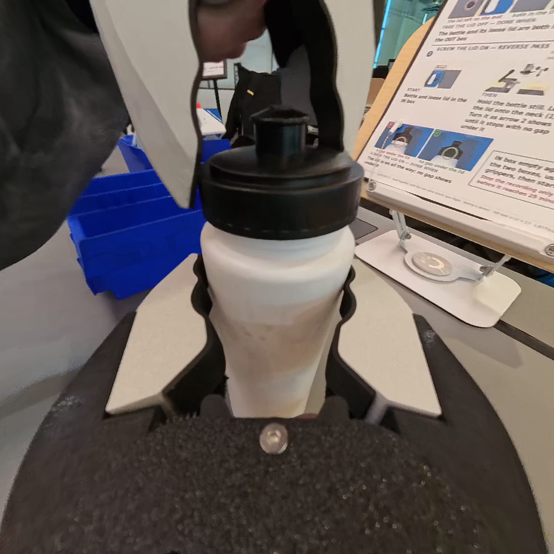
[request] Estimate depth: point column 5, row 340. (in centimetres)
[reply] about 26.2 cm
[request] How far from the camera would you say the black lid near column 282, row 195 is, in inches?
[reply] about 2.7 in
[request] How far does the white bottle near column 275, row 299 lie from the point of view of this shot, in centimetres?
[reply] about 9.2 cm
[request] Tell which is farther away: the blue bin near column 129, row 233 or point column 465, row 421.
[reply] the blue bin near column 129, row 233
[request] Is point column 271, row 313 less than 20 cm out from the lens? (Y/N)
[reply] Y
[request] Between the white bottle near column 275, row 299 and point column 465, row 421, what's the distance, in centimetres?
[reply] about 6.4 cm
